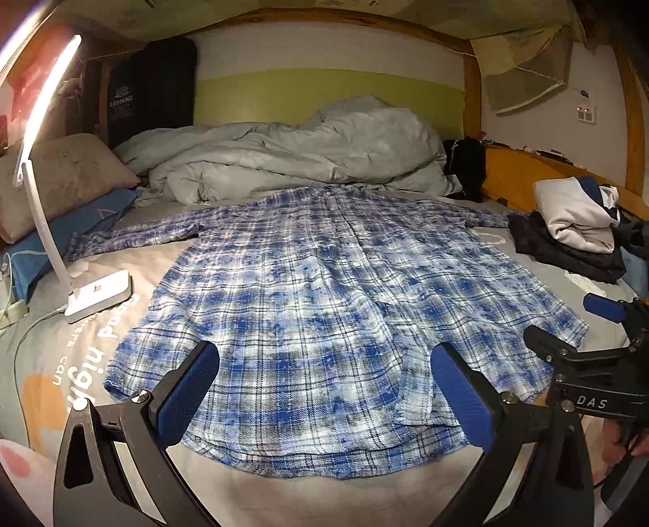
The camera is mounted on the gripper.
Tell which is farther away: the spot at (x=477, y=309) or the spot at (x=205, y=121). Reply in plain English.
The spot at (x=205, y=121) sits farther back.
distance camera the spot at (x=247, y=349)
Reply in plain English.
About 237 mm.
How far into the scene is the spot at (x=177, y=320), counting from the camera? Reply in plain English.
Depth: 248 mm.
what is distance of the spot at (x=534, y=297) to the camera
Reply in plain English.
I'd estimate 270 mm.
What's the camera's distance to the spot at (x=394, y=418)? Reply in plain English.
About 166 mm.
